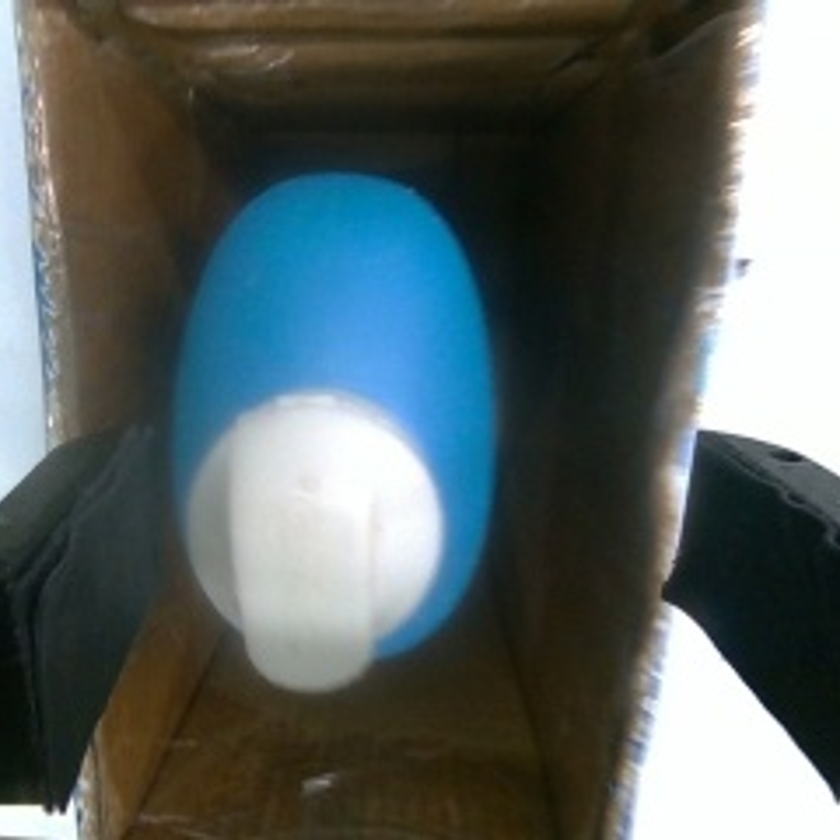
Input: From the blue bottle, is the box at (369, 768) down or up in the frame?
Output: down
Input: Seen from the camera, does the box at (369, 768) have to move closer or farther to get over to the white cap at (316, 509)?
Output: closer
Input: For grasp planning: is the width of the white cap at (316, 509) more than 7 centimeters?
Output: nope
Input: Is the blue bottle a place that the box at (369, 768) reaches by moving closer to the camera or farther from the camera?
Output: closer
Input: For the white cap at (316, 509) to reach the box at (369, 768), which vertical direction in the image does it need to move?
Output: down
